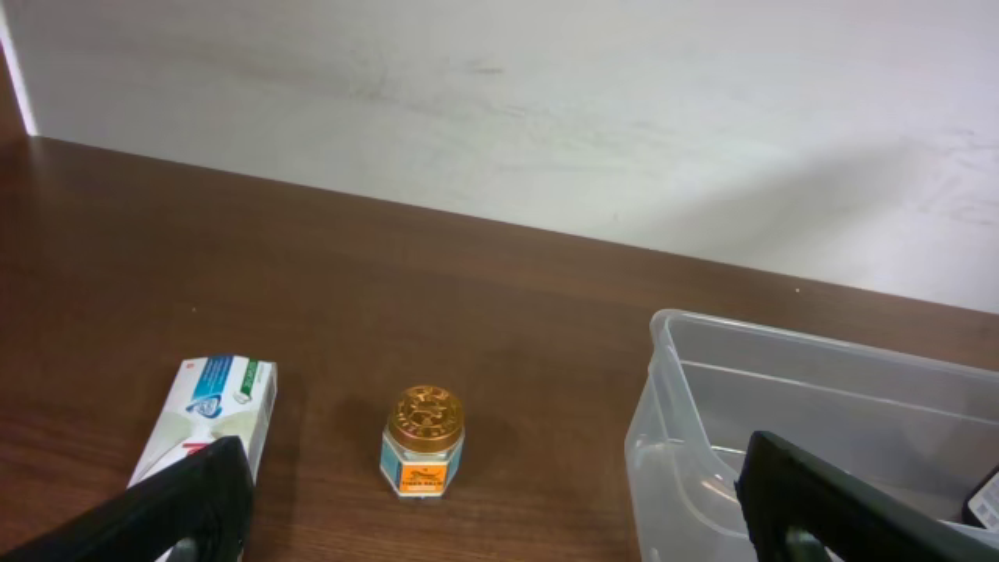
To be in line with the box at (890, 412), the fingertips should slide 24.5 centimeters to the right.
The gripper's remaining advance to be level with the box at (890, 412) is 17.8 centimeters.
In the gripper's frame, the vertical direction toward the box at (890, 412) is down.
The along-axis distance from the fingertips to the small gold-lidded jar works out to 12.6 centimeters.
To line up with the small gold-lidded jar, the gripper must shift left.
